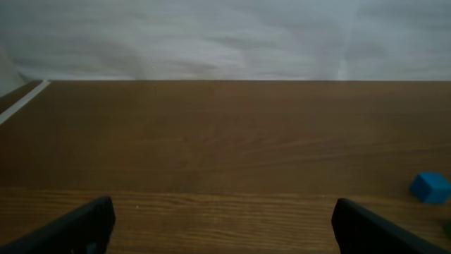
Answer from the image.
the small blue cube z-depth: 0.273m
